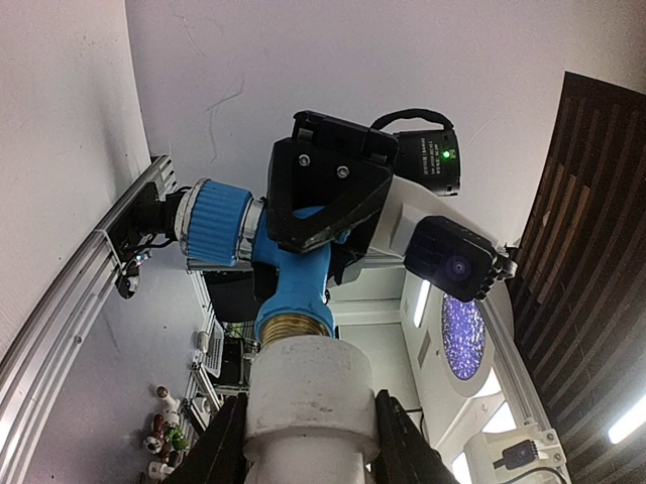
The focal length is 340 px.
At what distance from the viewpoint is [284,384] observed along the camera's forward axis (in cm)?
7.8

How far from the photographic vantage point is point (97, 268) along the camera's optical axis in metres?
0.475

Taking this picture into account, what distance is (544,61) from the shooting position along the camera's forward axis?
587mm

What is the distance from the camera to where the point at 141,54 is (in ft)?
1.915

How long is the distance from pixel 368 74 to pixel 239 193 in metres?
0.593

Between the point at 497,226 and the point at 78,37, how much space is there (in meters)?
1.020

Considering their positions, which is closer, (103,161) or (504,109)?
(103,161)

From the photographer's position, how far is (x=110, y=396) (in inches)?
18.39

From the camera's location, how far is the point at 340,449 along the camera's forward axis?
68mm

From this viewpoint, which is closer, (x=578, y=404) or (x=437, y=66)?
(x=437, y=66)

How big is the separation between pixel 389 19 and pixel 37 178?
2.145ft

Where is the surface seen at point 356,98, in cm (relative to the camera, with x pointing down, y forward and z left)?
(-28.2, 66.4, -8.6)

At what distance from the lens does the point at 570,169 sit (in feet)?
5.945

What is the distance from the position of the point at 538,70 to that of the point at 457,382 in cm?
345.2

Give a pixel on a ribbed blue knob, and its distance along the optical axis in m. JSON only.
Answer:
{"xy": [217, 224], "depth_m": 0.137}

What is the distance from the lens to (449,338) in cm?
354.5

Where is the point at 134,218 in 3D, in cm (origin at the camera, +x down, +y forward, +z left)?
(-3.3, 58.6, 33.8)

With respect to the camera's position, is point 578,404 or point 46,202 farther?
point 578,404
